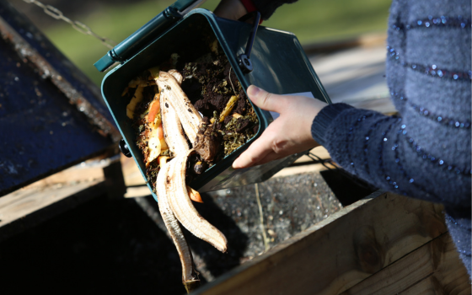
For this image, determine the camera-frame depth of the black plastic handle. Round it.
83 cm
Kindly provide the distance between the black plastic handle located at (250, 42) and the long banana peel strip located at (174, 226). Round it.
31 cm
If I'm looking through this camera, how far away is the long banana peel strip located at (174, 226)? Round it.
85 cm
